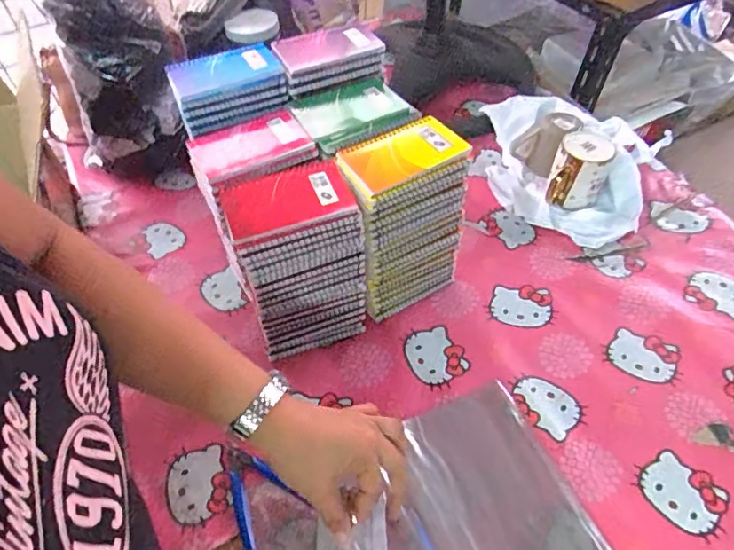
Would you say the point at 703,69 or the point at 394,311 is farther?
the point at 703,69

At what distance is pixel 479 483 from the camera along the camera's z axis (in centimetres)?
57.2

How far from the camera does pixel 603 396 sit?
632 millimetres

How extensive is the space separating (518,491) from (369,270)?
0.298 metres

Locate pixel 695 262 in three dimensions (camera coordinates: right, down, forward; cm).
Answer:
(46.9, -1.9, 74.9)

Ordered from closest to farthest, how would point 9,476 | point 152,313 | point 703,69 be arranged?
point 9,476 → point 152,313 → point 703,69

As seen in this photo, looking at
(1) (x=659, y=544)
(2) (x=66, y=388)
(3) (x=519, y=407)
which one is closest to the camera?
(2) (x=66, y=388)

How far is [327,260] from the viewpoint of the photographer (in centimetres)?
57.1

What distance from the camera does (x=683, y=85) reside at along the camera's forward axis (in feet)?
3.643

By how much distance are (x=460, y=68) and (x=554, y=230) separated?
430 mm

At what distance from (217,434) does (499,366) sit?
35.1 cm

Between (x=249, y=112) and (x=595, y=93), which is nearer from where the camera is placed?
(x=249, y=112)

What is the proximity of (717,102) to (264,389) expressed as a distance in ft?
4.168

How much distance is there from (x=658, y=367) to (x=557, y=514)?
0.779 feet

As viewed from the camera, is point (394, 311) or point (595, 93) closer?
point (394, 311)

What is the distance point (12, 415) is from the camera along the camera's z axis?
0.704 ft

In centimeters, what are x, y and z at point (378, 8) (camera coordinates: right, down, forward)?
(2.8, -65.8, 127.8)

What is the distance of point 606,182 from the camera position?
0.807m

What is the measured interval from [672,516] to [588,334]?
0.223 m

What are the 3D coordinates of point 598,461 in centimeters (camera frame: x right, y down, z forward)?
(25.8, 20.8, 58.2)

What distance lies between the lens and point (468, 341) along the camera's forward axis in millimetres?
680

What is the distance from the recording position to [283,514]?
554 mm

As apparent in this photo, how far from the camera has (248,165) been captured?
600 mm
